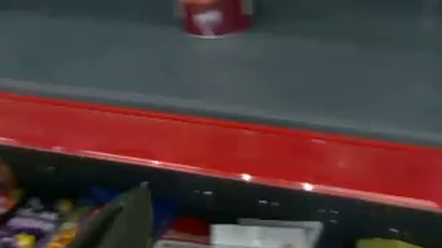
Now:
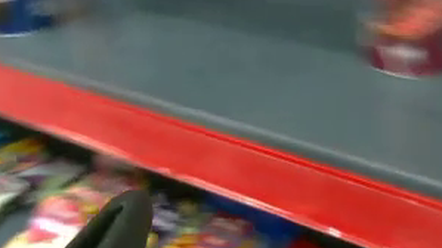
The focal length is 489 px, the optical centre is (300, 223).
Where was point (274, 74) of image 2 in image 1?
[99, 49]
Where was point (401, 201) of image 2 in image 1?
[206, 129]
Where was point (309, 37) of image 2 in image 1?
[133, 16]
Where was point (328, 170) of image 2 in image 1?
[146, 115]
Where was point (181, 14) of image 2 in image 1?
[9, 8]
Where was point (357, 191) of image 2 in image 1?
[171, 127]
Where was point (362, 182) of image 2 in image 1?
[174, 119]
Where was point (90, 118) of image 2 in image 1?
out of view
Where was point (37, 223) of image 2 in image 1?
out of view
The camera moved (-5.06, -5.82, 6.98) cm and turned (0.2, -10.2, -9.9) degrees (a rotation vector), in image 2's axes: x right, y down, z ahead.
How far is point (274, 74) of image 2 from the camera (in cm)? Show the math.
Same point in image 1: (99, 49)
Lens distortion: small
With the camera's turn undone = (99, 49) rotated by (-0.2, 10.2, 9.9) degrees = (225, 36)
Disparity in x = 225 - 274 = -49 px
Pixels from centre = 225 - 300 = -75 px
Depth = (focal length * move right - pixels from centre * move ahead) / disparity = (489 * (-5.06) - (-75) * 6.98) / (-49) = (-2474.34 - (-523.5)) / (-49) = -1950.84 / (-49) = 39.8 cm
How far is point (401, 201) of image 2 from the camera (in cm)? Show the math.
Same point in image 1: (206, 129)
Lens distortion: small
With the camera's turn undone = (206, 129) rotated by (-0.2, 10.2, 9.9) degrees = (311, 125)
Disparity in x = 311 - 401 = -90 px
Pixels from centre = 311 - 300 = 11 px
Depth = (focal length * move right - pixels from centre * move ahead) / disparity = (489 * (-5.06) - 11 * 6.98) / (-90) = (-2474.34 - 76.78) / (-90) = -2551.12 / (-90) = 28.3 cm
